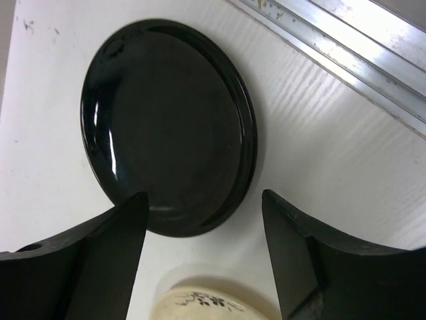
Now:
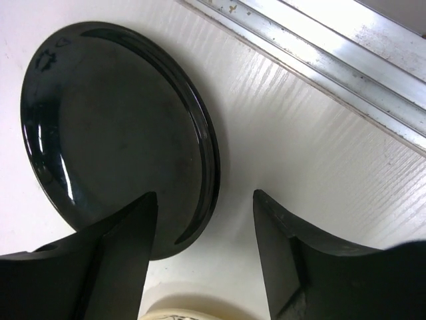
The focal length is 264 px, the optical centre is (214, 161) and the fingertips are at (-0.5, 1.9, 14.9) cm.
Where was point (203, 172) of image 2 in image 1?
[241, 158]
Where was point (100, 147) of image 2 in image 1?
[147, 131]
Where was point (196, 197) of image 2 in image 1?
[231, 182]
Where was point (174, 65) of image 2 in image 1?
[226, 60]
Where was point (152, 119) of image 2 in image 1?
[199, 109]
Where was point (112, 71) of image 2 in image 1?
[170, 63]
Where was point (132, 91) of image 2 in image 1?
[184, 82]
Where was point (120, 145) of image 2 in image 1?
[166, 130]
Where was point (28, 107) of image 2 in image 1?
[90, 89]
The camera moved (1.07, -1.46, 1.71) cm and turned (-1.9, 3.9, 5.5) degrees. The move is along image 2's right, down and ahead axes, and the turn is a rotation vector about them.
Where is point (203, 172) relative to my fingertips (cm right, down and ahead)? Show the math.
Match in image 1: (241, 158)
Lens distortion: small
Corrected for the turn = (241, 158) rotated by (1.9, -3.9, -5.5) degrees = (222, 148)
Shift in y = 148 - 172 = -24 px
Pixels from centre = 148 - 161 = -13 px
Depth = (focal length × move down - pixels from centre × move ahead) / shift = (264 × (-1.46) - (-13) × 1.71) / (-24) = (-385.44 - (-22.23)) / (-24) = -363.21 / (-24) = 15.1 cm
Right of the camera = (x - centre x) × depth / focal length = (203 - 214) × 15.1 / 264 = -0.6 cm
Down from the camera = (y - centre y) × depth / focal length = (172 - 161) × 15.1 / 264 = 0.6 cm
Offset = (right, down, depth) - fingertips = (-0.6, 0.6, 15.1) - (-0.5, 1.9, 14.9) = (-0.1, -1.3, 0.2) cm
Between the fingers? maybe
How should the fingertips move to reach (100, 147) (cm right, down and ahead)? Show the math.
Match in image 1: (147, 131)
Lens distortion: small
Corrected for the turn = (147, 131) rotated by (1.9, -3.9, -5.5) degrees = (124, 129)
Shift in x = 124 - 100 = 24 px
Pixels from centre = 124 - 214 = -90 px
Depth = (focal length × move right - pixels from centre × move ahead) / shift = (264 × 1.07 - (-90) × 1.71) / 24 = (282.48 - (-153.9)) / 24 = 436.38 / 24 = 18.2 cm
Right of the camera = (x - centre x) × depth / focal length = (100 - 214) × 18.2 / 264 = -7.9 cm
Down from the camera = (y - centre y) × depth / focal length = (147 - 161) × 18.2 / 264 = -1.0 cm
Offset = (right, down, depth) - fingertips = (-7.9, -1.0, 18.2) - (-0.5, 1.9, 14.9) = (-7.4, -2.9, 3.3) cm
Between the fingers? no
